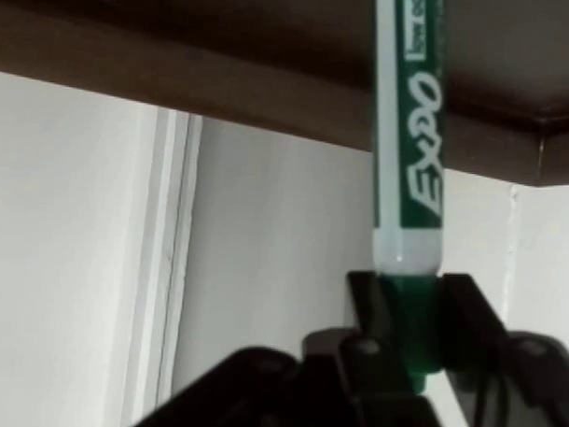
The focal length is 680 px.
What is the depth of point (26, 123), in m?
1.27
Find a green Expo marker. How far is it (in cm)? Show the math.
Pixel: (400, 197)
Endpoints: (375, 142), (442, 142)
Apparent size = 442 − 375 = 67 px
Real size ≈ 1.6 cm
Distance = focal length × real size / apparent size = 680 × 1.6 / 67 = 16.2 cm
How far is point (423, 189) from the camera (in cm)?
16.0
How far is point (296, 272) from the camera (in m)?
1.33
